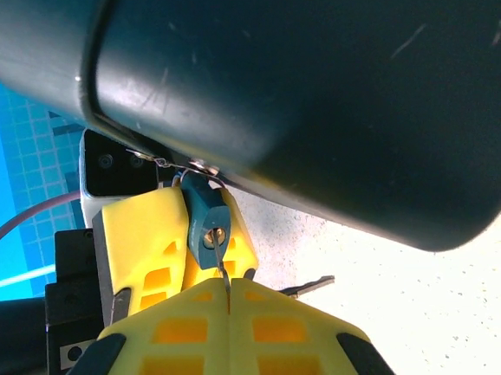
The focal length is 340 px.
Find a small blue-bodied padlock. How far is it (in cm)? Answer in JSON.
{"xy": [209, 210], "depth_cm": 10.9}
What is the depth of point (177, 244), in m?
0.115
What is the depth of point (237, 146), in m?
0.046
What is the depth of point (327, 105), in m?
0.042
